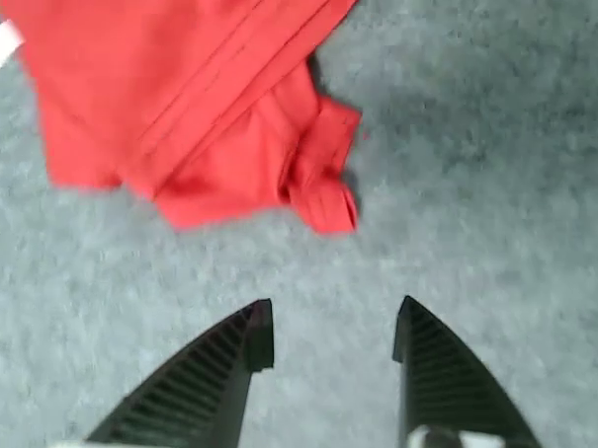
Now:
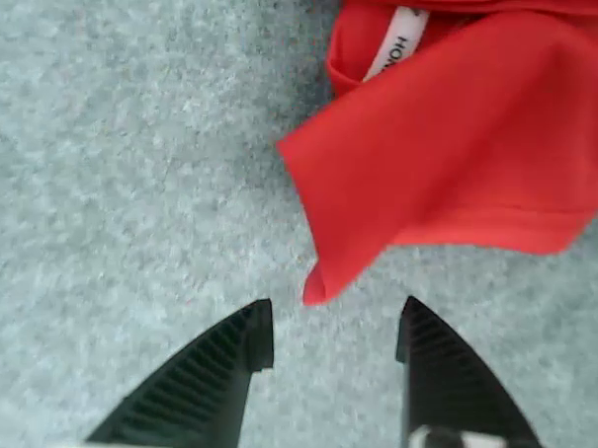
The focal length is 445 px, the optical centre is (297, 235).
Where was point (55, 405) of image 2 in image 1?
[171, 308]
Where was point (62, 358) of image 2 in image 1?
[190, 265]
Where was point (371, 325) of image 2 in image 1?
[468, 280]
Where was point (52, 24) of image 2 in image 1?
out of view
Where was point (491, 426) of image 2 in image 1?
on the gripper
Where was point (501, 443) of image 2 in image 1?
on the gripper
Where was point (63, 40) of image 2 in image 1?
out of view
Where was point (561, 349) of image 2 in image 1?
out of view
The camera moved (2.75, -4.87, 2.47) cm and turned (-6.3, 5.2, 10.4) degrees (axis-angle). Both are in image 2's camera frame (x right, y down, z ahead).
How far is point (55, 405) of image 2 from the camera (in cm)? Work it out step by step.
Same point in image 1: (171, 308)
Lens distortion: small
Corrected for the turn = (171, 308) rotated by (6.3, -5.2, -10.4) degrees = (140, 285)
Shift in y = 285 - 405 = -120 px
Pixels from centre = 285 - 235 = 50 px
Depth = (focal length * move down - pixels from centre * move ahead) / shift = (445 * (-4.87) - 50 * 2.47) / (-120) = (-2167.15 - 123.5) / (-120) = -2290.65 / (-120) = 19.1 cm
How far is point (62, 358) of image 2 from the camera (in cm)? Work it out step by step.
Same point in image 1: (190, 265)
Lens distortion: small
Corrected for the turn = (190, 265) rotated by (6.3, -5.2, -10.4) degrees = (150, 239)
Shift in y = 239 - 358 = -119 px
Pixels from centre = 239 - 235 = 4 px
Depth = (focal length * move down - pixels from centre * move ahead) / shift = (445 * (-4.87) - 4 * 2.47) / (-119) = (-2167.15 - 9.88) / (-119) = -2177.03 / (-119) = 18.3 cm
